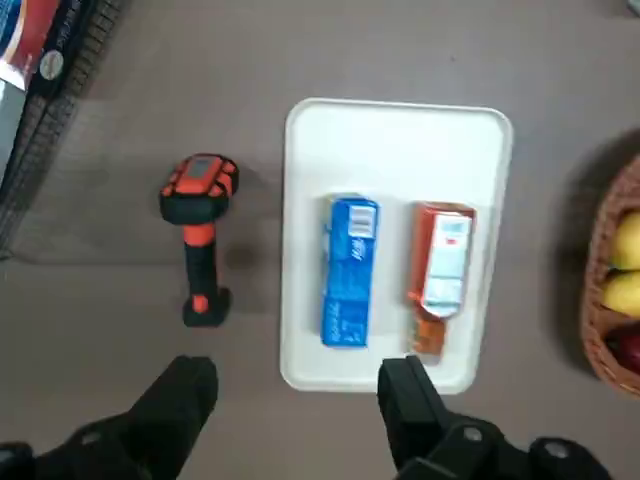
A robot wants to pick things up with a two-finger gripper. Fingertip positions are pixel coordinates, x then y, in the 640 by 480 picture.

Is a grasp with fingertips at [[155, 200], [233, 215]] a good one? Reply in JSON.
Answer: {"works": true}

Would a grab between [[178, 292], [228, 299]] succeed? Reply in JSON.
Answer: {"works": false, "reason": "off_balance"}

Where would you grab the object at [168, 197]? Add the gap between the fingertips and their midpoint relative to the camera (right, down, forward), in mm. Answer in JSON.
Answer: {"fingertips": [[181, 242], [228, 244]], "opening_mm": 53, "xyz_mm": [-133, -1, 434]}

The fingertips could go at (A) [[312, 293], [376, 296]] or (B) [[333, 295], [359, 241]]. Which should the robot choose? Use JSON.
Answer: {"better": "A", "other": "too_narrow"}

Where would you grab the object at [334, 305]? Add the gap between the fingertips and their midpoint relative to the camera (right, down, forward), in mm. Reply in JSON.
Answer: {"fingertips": [[315, 267], [377, 270]], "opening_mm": 75, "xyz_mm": [28, 30, 473]}

